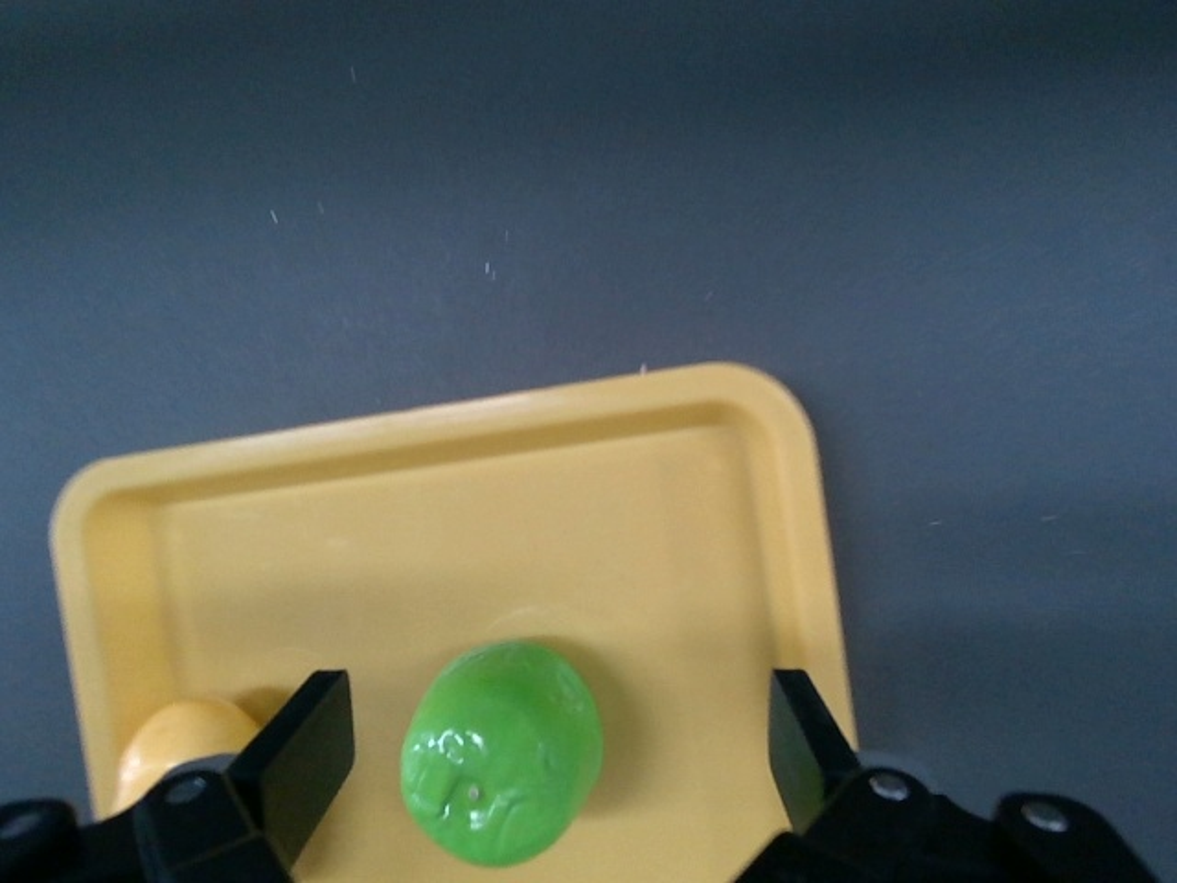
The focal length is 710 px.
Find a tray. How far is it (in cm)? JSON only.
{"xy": [631, 523], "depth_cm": 29.7}
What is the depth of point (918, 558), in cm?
28.2
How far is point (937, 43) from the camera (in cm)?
27.5
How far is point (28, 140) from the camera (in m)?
0.333
